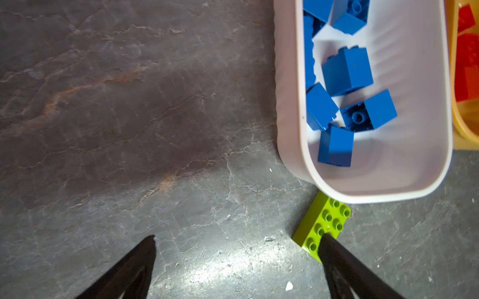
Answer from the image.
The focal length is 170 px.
### Using the lime brick at <328, 213> as the origin, is the white tub at <401, 154> up or down along the image's vertical axis?
Up

### Relative position in the image: is the lime brick at <328, 213> right or left of the white tub at <401, 154>?
Left

### If the blue brick at <366, 115> is moved to line up with the still gripper, must that move be to the right? Return a boolean.
False

### Up or down in the image: which way must the lime brick at <328, 213> move to reach the blue brick at <366, 115>?
Up

